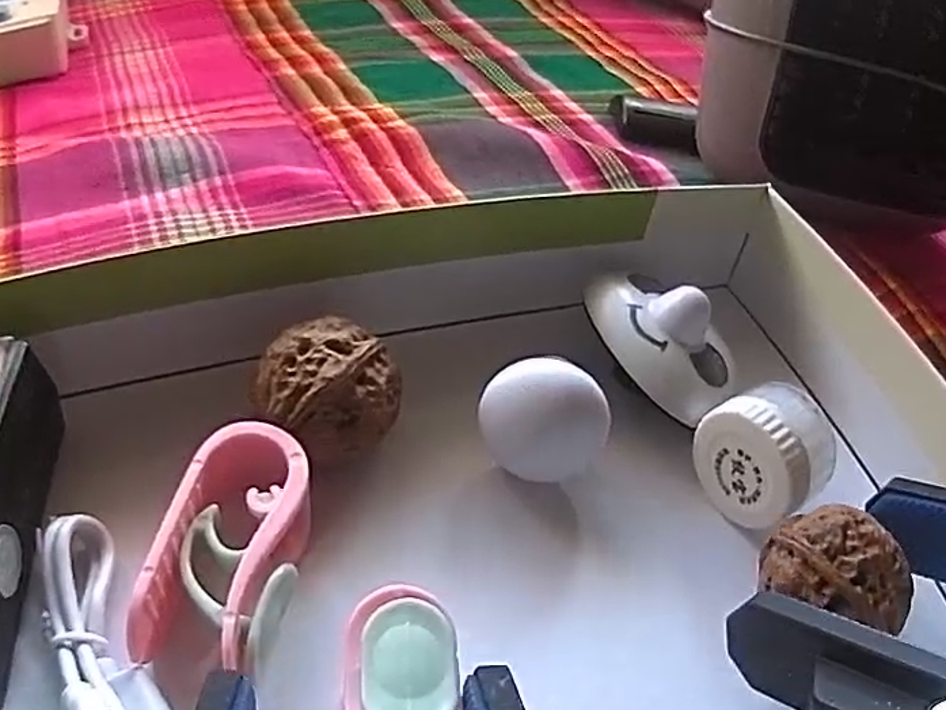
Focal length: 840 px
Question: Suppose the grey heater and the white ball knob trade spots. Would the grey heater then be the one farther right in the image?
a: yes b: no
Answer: b

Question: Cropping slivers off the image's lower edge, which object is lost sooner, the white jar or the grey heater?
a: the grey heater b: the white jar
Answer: b

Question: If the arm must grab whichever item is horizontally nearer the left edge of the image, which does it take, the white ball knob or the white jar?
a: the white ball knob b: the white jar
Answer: a

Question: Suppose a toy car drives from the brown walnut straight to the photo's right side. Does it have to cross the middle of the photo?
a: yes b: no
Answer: b

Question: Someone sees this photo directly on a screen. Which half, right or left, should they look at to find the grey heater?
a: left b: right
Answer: b

